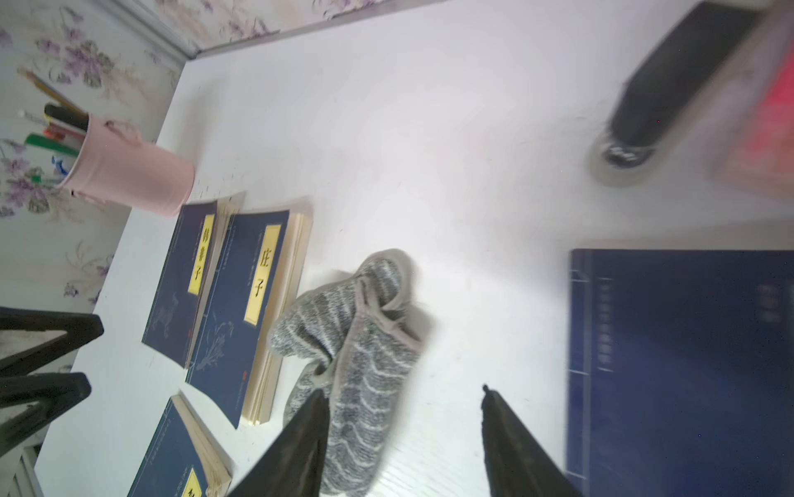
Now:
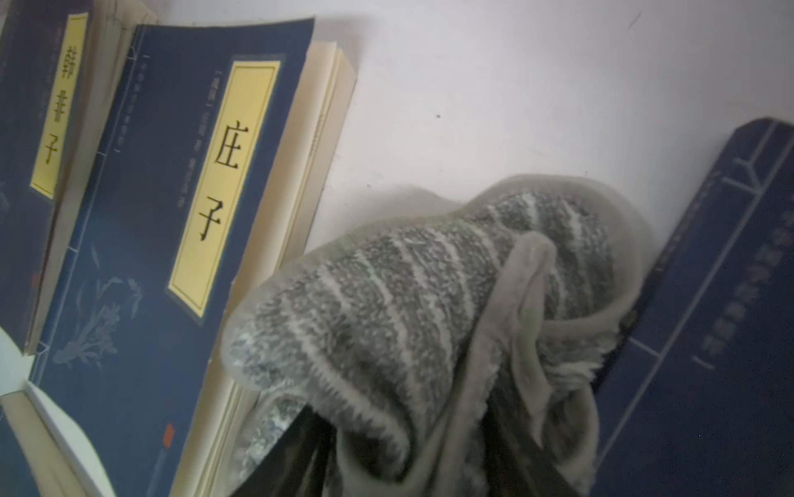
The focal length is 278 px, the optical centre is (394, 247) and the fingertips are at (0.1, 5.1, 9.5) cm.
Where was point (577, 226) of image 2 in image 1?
[387, 268]
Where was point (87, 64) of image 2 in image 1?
[213, 234]
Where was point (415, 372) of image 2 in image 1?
[327, 337]
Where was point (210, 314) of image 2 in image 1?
[258, 322]
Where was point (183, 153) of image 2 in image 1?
[249, 263]
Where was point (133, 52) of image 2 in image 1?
[230, 226]
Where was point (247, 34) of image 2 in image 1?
[270, 215]
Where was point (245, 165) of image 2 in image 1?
[270, 264]
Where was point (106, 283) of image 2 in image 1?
[219, 326]
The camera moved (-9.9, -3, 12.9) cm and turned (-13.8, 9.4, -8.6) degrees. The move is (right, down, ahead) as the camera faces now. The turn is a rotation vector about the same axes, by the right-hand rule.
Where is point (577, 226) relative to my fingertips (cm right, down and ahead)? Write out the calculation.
In image 1: (387, 268)
Lens distortion: small
With the camera's turn undone = (387, 268) rotated by (13.8, -9.4, 8.6) degrees = (342, 196)
Parallax in x = 342 - 577 = -235 px
Pixels from centre = 342 - 394 = -52 px
Depth = (focal length * move right - pixels from centre * move ahead) / parallax = (278 * (-9.9) - (-52) * 12.9) / (-235) = (-2752.2 - (-670.8)) / (-235) = -2081.4 / (-235) = 8.9 cm
Right of the camera = (x - centre x) * depth / focal length = (577 - 394) * 8.9 / 278 = 5.9 cm
Down from the camera = (y - centre y) * depth / focal length = (226 - 247) * 8.9 / 278 = -0.7 cm
From the fingertips = (right, down, depth) - fingertips = (5.9, -0.7, 8.9) - (0.1, 5.1, 9.5) = (5.8, -5.8, -0.6) cm
Is that point where the fingertips would close? no
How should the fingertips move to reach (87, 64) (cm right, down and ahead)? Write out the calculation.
In image 1: (213, 234)
Lens distortion: small, but non-square pixels can throw off triangulation
Estimated depth: about 15.1 cm
Right of the camera: about -16.8 cm
Down from the camera: about -9.3 cm
From the fingertips = (right, down, depth) - fingertips = (-16.8, -9.3, 15.1) - (0.1, 5.1, 9.5) = (-16.9, -14.4, 5.6) cm
Is that point where the fingertips would close? no
